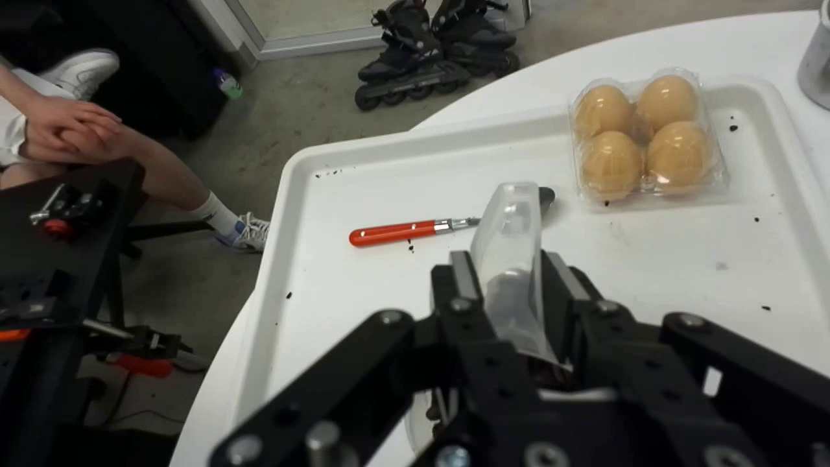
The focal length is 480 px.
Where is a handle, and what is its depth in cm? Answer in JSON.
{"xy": [384, 234], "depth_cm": 44.1}
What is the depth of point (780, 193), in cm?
35.6
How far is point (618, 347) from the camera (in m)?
0.104
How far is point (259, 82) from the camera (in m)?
1.988
